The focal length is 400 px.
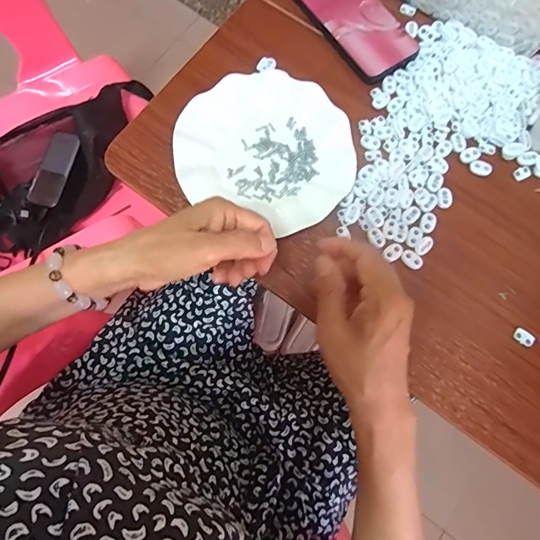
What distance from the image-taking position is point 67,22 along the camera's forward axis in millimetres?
1063

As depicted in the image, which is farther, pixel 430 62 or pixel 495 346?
pixel 430 62

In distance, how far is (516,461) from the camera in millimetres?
393

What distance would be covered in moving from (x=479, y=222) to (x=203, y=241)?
0.311m

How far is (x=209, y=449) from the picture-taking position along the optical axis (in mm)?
407

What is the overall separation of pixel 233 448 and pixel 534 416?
30.6 cm

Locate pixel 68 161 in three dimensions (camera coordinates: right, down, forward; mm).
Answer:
(-326, -176, 627)

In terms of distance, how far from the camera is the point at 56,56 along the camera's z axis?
0.666 metres

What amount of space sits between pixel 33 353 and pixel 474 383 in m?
0.447

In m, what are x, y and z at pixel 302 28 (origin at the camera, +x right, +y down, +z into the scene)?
(0.039, -0.291, 0.469)

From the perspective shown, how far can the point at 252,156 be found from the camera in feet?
1.419

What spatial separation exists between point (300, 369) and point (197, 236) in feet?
1.064

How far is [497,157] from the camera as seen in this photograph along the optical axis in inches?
17.56

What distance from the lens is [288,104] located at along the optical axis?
0.441m

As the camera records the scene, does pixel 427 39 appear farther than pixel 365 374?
Yes

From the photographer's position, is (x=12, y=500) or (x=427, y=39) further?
(x=427, y=39)

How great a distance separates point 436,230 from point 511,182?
0.105 meters

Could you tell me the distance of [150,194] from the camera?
437 millimetres

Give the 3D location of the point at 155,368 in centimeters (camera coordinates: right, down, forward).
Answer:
(-14.0, 11.9, 48.8)

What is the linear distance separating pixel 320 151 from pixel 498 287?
9.21 inches

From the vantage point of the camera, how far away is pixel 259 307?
35.72 inches

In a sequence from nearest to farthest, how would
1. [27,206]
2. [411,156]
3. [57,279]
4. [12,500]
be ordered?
[12,500] < [57,279] < [411,156] < [27,206]

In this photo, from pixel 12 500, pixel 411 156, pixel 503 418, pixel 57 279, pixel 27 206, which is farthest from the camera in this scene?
pixel 27 206
